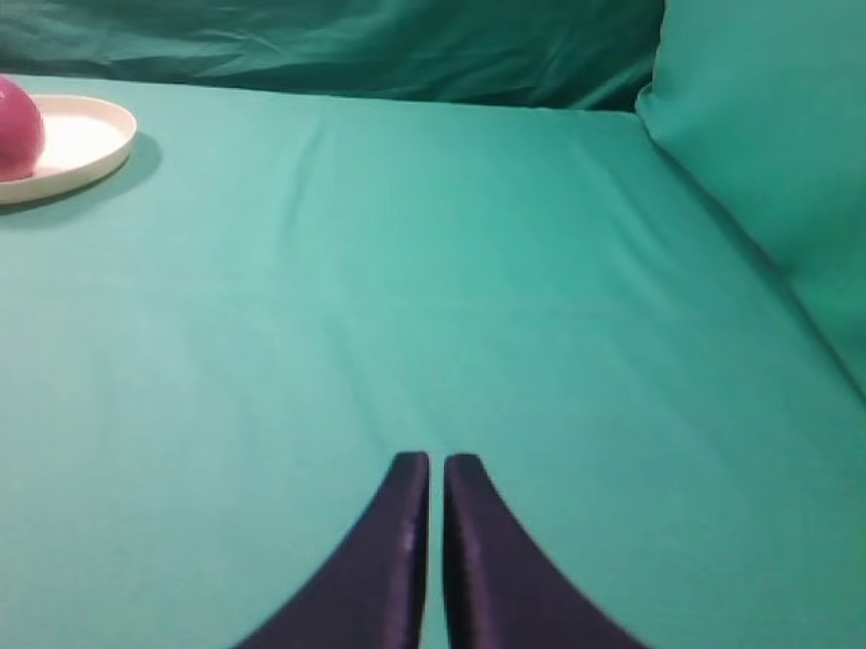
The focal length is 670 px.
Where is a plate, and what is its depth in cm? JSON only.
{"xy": [88, 131], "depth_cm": 56.5}
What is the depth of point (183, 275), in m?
0.414
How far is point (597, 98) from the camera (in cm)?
69.7
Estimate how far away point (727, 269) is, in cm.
44.1
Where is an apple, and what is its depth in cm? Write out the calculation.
Pixel: (22, 129)
Edges: (22, 89), (22, 179)
Size in pixels = 179 - 89 = 90 px
Actual size ≈ 6.3 cm
Depth = focal length * actual size / size in pixels = 670 * 6.3 / 90 = 46.9 cm
